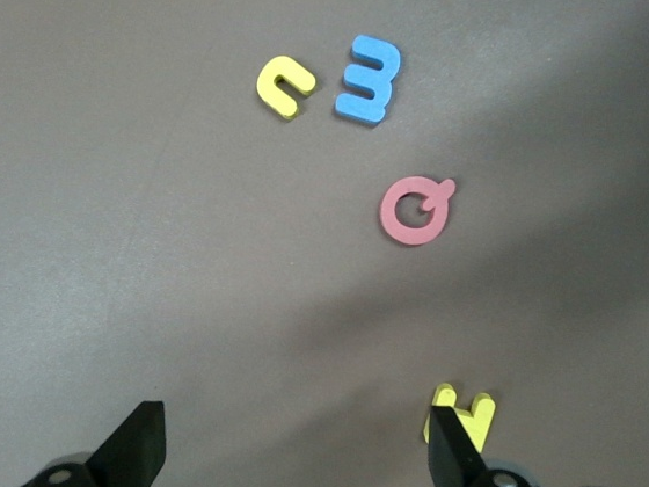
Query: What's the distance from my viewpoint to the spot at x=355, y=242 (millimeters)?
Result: ~227 mm
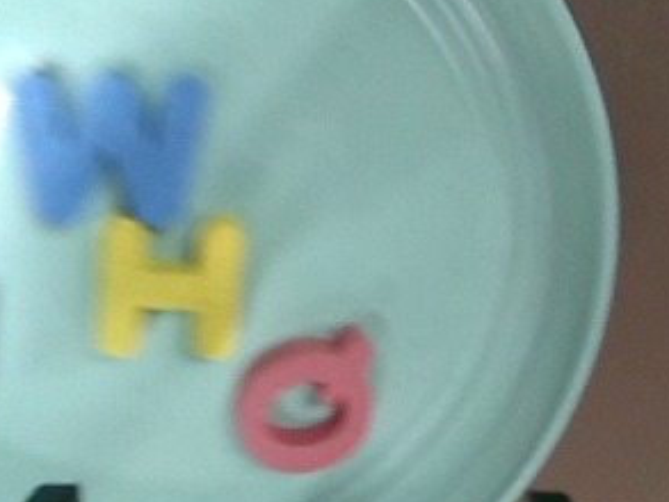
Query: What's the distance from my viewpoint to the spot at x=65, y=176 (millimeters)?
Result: ~181 mm
